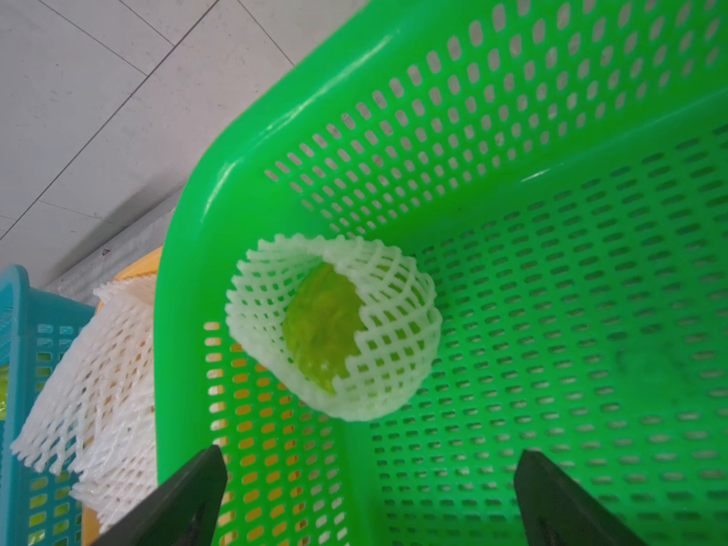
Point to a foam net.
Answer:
(399,340)

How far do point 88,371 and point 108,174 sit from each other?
0.219 m

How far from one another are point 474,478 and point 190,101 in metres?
0.327

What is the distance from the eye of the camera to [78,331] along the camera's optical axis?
0.883 ft

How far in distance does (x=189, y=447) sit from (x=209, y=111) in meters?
0.255

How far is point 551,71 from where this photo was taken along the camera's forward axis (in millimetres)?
117

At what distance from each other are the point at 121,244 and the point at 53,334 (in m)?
0.189

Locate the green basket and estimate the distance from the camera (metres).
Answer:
(607, 283), 0.139 metres

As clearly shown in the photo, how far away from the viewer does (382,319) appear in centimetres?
12.0

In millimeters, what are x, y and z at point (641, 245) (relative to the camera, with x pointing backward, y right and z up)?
(-135, 124, 11)

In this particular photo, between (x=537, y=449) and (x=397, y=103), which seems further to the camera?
(x=537, y=449)

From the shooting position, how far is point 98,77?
23.5 centimetres

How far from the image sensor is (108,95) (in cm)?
24.8

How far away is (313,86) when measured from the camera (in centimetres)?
11.7

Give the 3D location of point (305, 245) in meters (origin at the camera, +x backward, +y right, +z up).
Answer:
(-0.127, -0.024, 0.010)

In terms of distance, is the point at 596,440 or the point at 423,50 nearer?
the point at 423,50

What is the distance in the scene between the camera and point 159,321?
0.143 m

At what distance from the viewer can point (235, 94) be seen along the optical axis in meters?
0.266

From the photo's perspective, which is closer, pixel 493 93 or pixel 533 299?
pixel 493 93
